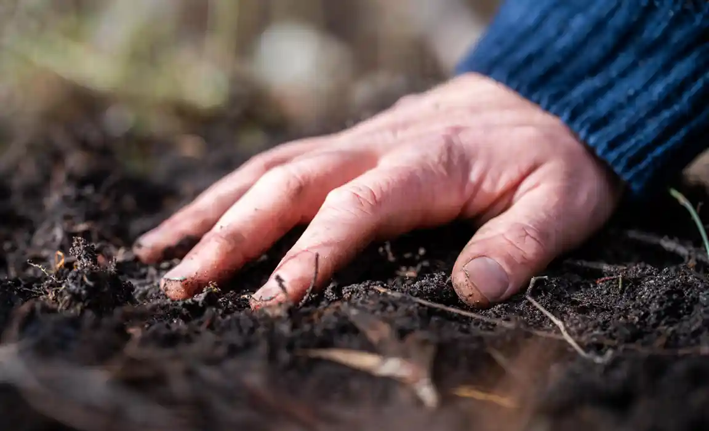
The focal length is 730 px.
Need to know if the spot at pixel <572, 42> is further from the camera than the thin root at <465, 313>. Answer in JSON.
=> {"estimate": true}
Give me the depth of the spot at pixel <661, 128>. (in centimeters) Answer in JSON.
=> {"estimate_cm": 42.2}
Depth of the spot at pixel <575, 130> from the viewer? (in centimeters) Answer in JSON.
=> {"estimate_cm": 44.0}
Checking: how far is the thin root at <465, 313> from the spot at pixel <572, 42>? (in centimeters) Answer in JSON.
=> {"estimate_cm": 22.8}
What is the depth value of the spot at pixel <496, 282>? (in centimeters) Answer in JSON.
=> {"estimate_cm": 34.7}
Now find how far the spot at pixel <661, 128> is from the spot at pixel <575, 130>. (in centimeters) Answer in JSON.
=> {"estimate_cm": 4.8}
